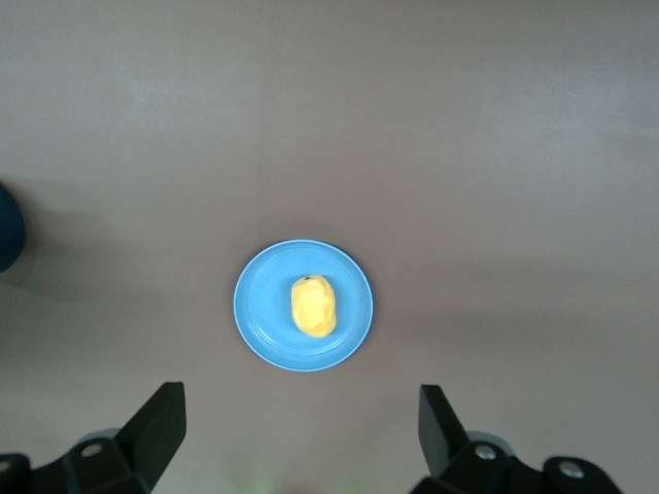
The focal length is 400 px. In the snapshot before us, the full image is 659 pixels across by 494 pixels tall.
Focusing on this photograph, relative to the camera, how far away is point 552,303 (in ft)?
1.924

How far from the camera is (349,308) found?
1.906ft

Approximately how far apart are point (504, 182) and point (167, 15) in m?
0.502

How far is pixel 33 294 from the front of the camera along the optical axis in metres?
0.595

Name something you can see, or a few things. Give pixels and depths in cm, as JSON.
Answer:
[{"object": "potato", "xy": [312, 306], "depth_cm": 54.2}, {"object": "plate", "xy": [257, 308], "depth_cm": 58.7}]

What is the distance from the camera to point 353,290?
0.575 meters

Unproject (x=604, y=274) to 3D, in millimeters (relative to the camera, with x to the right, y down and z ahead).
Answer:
(398, 38, 577)

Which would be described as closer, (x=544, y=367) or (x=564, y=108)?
(x=564, y=108)

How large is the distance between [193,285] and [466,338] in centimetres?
41.7

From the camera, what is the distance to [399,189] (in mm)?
556

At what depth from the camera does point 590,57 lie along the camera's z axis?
0.517m

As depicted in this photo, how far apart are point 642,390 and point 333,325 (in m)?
0.496

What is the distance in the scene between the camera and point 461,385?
0.615 m

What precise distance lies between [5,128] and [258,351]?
1.544 feet

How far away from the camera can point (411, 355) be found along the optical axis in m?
0.606

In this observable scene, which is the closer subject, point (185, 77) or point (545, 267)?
point (185, 77)

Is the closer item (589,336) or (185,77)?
(185,77)

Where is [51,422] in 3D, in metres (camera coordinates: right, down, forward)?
(-0.454, 0.282, 0.639)
